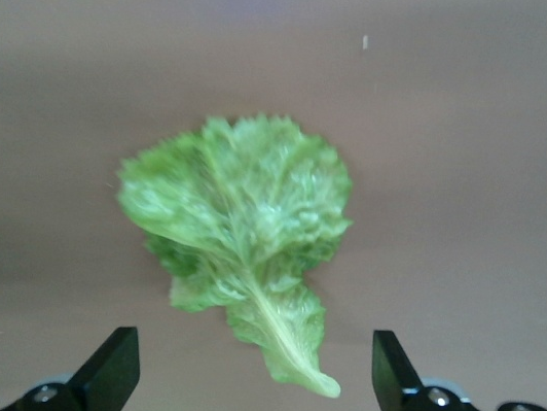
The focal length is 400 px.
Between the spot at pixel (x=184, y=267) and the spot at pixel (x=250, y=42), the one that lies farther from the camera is the spot at pixel (x=184, y=267).
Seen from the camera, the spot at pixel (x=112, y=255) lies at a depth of 0.235 m.
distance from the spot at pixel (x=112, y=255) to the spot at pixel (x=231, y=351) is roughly 0.107 m
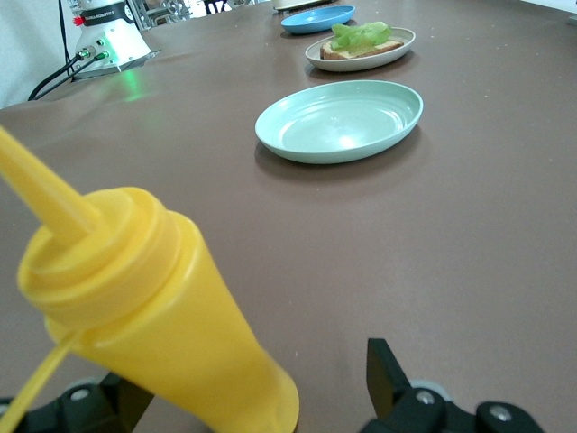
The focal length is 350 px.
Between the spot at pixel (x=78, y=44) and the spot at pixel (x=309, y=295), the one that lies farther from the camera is the spot at pixel (x=78, y=44).
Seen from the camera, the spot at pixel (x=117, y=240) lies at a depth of 0.079 m.
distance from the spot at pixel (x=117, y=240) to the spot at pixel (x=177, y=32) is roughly 1.456 m
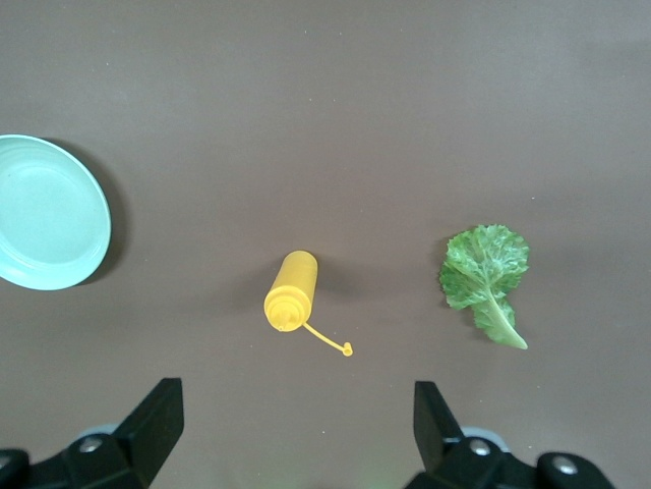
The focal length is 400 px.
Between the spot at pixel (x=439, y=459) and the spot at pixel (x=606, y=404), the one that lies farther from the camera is the spot at pixel (x=606, y=404).
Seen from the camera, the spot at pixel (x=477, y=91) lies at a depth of 0.463 m.
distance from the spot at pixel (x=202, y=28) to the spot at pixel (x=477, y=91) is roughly 0.329 m
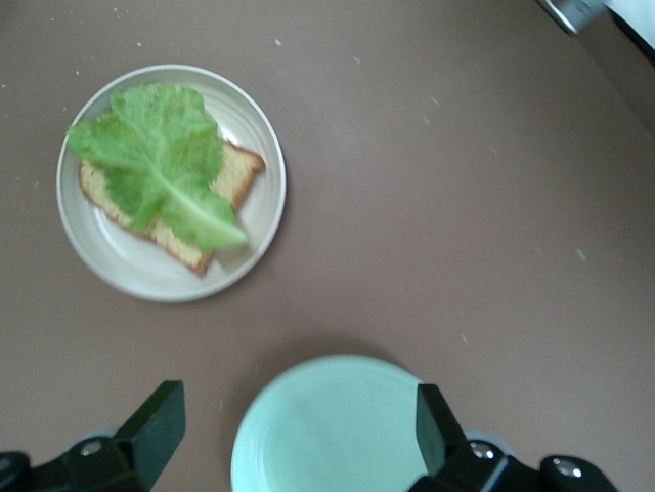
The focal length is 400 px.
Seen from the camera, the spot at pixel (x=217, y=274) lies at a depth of 0.348 m.
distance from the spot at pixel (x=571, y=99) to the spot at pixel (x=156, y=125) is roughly 0.354 m
